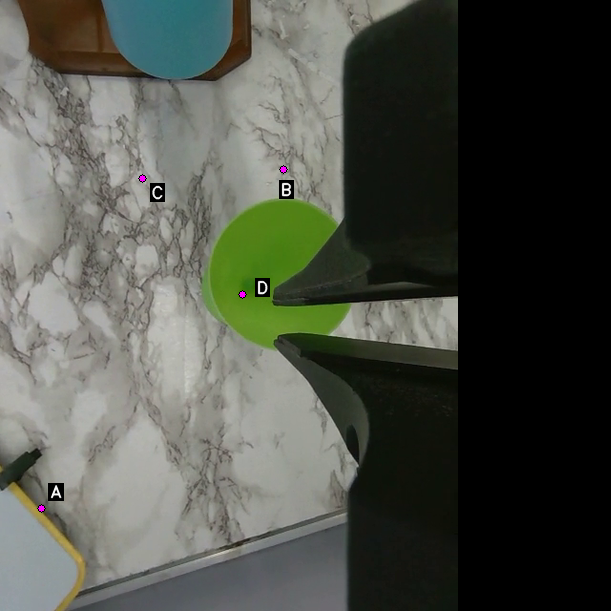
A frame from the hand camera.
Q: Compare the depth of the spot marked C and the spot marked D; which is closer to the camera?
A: spot marked D
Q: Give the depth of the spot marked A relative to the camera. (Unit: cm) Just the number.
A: 34.2
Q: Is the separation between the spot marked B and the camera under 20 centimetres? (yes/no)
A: no
